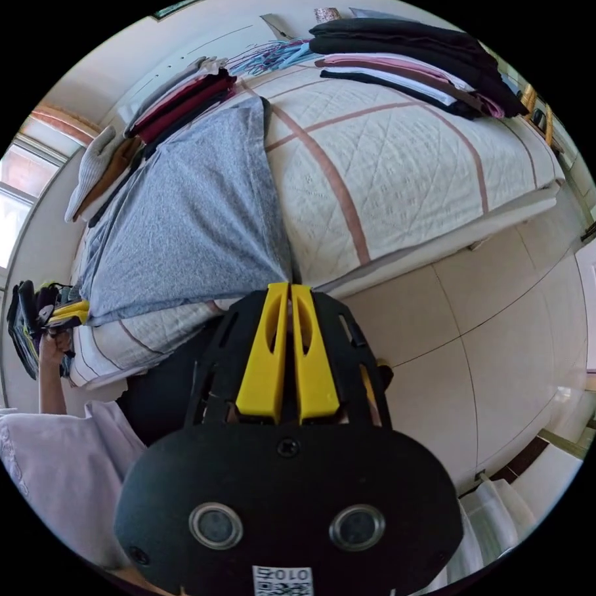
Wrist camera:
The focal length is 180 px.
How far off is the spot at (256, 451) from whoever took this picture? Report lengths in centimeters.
4 cm
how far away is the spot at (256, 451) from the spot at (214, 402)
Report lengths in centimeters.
3 cm
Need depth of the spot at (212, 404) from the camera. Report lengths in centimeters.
6 cm
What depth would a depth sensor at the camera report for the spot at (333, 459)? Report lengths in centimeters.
4 cm
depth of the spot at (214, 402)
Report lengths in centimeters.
6 cm
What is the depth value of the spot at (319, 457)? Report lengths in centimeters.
4 cm
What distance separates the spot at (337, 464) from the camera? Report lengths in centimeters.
4 cm
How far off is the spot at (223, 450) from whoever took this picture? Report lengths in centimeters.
4 cm
